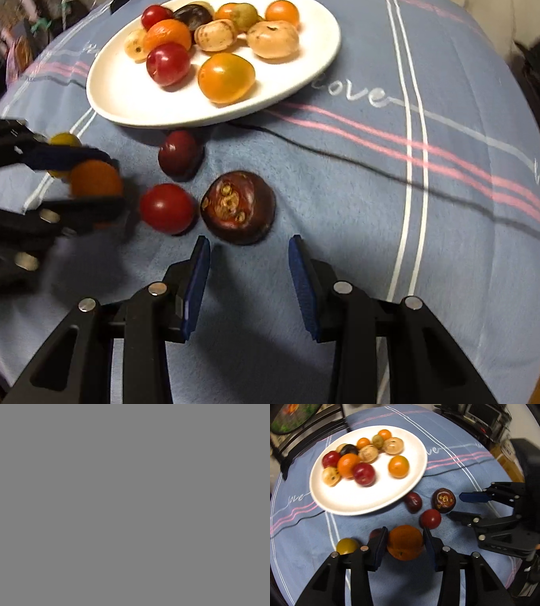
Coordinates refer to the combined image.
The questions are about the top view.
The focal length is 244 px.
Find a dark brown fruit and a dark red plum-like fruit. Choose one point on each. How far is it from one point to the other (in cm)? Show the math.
Dark brown fruit: at (239, 207), depth ≈ 12.7 cm
Dark red plum-like fruit: at (179, 153), depth ≈ 14.5 cm
Difference across the image ≈ 4.9 cm
Depth difference = 14.5 − 12.7 = 1.8 cm
Straight-line distance = √(difference across the image² + depth difference²) = √(4.9² + 1.8²) = 5.2 cm
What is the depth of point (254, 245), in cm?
13.3
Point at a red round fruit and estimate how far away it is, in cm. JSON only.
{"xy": [168, 207], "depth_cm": 12.5}
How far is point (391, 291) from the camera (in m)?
0.110
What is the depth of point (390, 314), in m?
0.066
